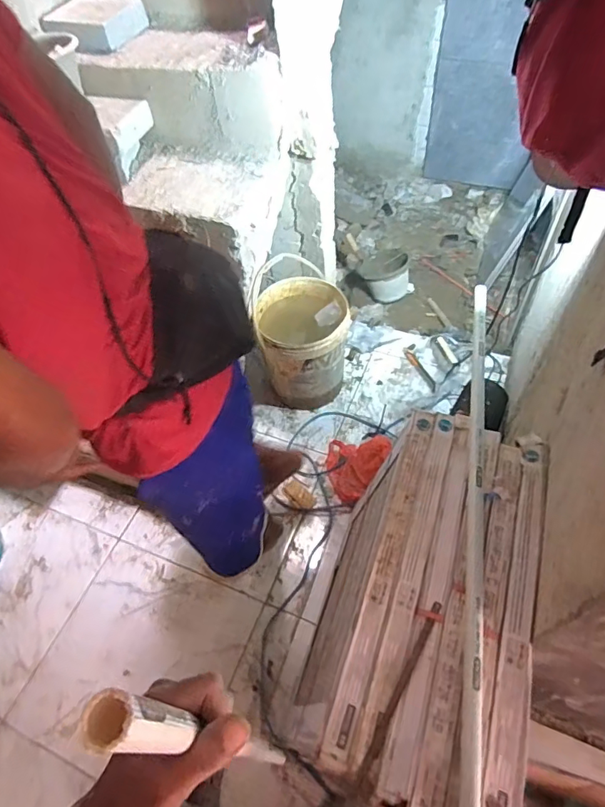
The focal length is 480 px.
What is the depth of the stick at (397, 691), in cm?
70.8
